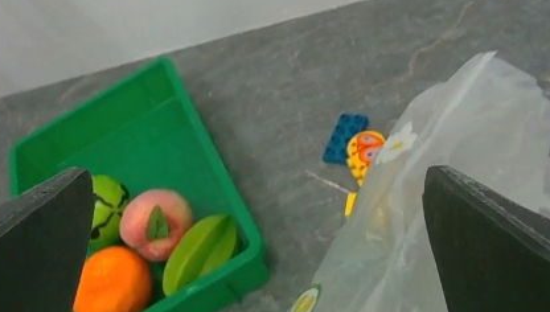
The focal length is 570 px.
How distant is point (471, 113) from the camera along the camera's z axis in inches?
14.49

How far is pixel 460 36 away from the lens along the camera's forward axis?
0.672 m

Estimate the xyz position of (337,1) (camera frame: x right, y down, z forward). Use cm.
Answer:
(8.8, -21.8, 79.6)

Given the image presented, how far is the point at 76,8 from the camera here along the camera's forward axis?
83.6cm

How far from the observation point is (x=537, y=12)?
2.137 feet

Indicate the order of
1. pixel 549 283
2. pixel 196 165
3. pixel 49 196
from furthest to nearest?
pixel 196 165, pixel 49 196, pixel 549 283

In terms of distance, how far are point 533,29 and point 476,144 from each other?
0.345 meters

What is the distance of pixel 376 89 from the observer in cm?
66.3

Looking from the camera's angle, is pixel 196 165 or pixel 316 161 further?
pixel 196 165

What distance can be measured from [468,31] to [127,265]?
0.464 meters

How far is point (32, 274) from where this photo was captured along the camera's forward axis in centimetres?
11.1

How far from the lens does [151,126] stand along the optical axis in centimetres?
76.8

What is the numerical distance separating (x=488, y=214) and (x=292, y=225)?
475 mm

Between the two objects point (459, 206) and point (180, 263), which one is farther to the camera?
point (180, 263)

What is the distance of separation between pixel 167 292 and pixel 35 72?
0.566 m

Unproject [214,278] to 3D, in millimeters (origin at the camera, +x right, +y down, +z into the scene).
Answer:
(-52, 104, 496)

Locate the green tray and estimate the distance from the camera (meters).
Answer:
[161, 140], 0.740 meters

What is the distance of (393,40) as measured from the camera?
27.93 inches
